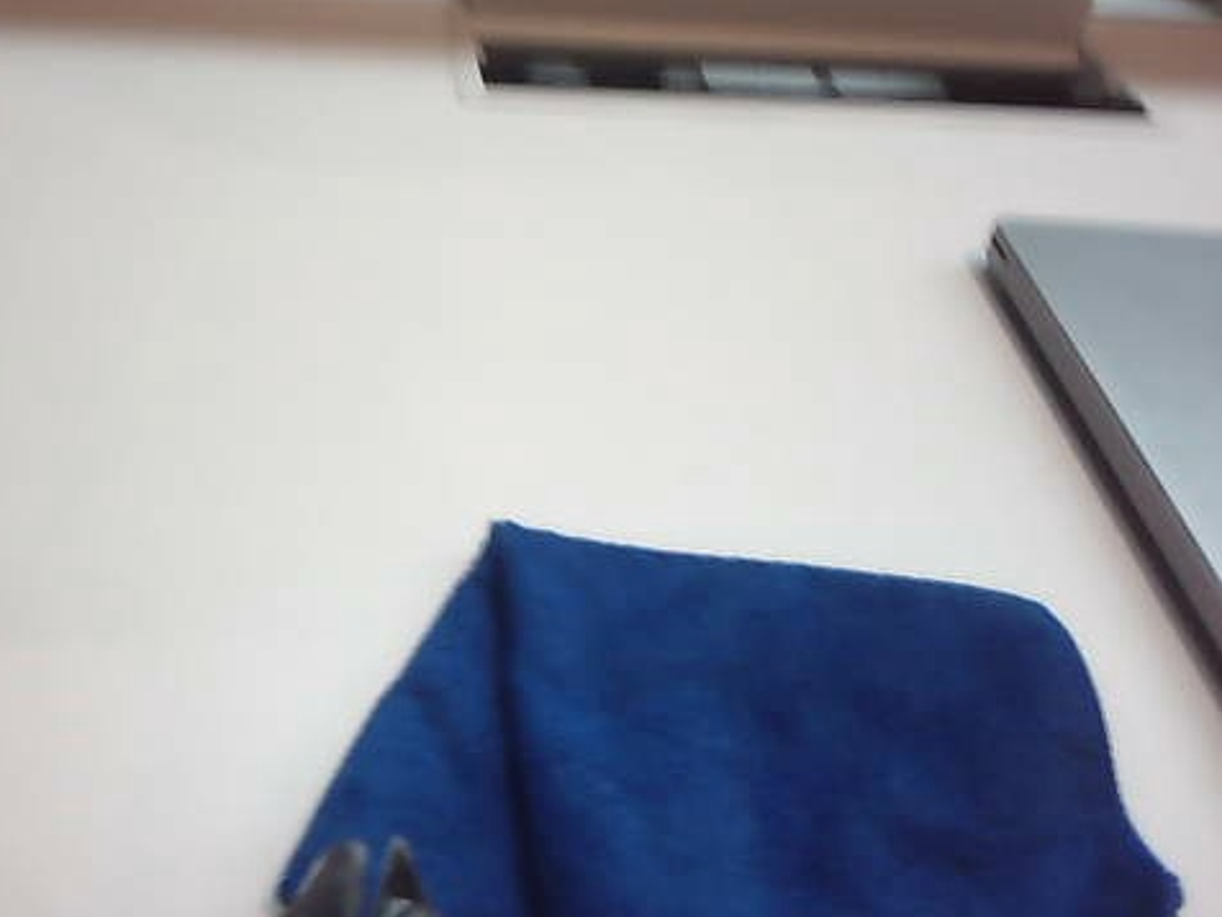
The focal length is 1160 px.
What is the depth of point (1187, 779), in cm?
33.2
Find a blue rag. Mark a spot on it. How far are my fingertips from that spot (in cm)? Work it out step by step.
Where the fingertips would meet: at (369, 894), depth ≈ 9.5 cm
Blue rag: at (709, 797), depth ≈ 30.0 cm
Ahead = object depth - fingertip depth = 30.0 - 9.5 = 20.5 cm
Right of the fingertips ≈ 6.7 cm
Down from the fingertips ≈ 5.7 cm
Total distance = sqrt(ahead^2 + right^2 + down^2) = sqrt(20.5^2 + 6.7^2 + 5.7^2) = 22.3 cm
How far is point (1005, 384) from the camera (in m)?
0.462
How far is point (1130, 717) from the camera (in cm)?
34.6
